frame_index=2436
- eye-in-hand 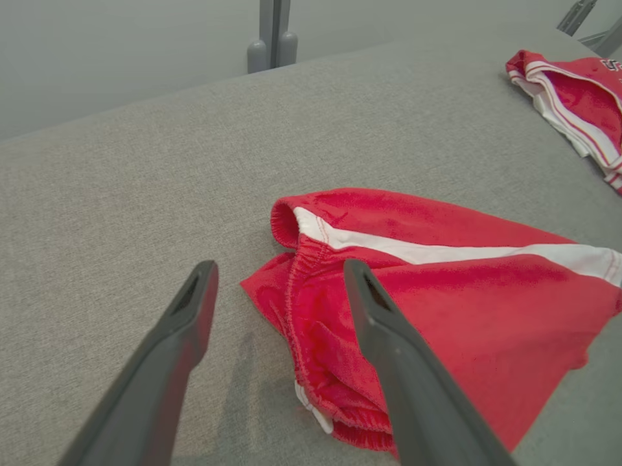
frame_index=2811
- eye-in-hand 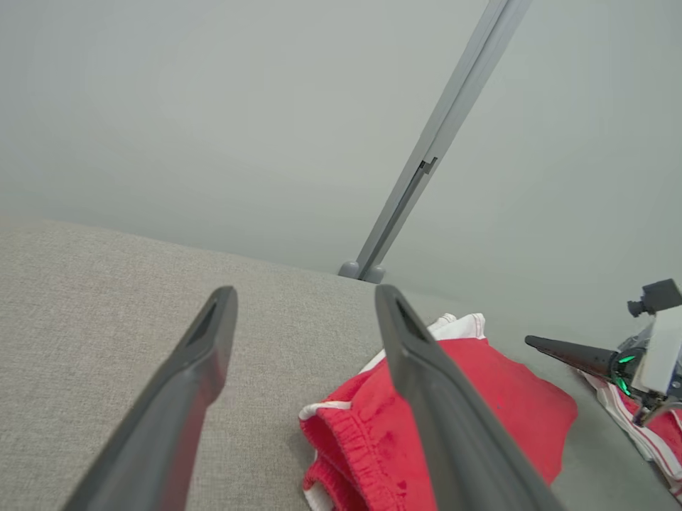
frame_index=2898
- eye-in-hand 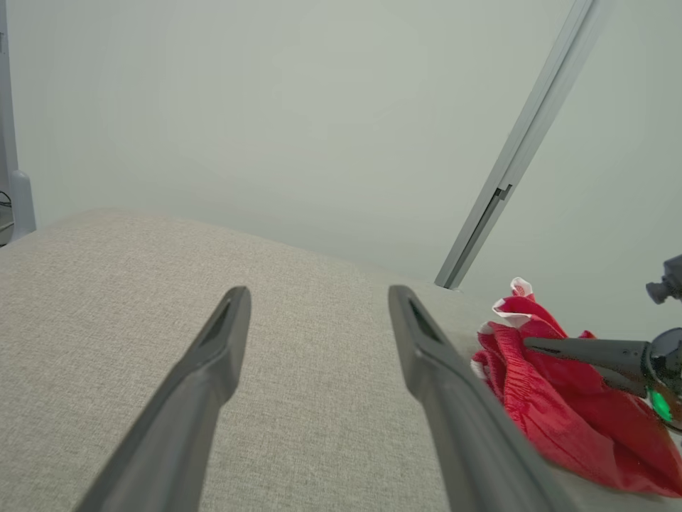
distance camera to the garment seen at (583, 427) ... 25.7cm
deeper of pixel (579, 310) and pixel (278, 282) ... pixel (579, 310)
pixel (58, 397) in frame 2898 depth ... 20.3cm
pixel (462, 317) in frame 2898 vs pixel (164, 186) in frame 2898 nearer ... pixel (462, 317) in frame 2898
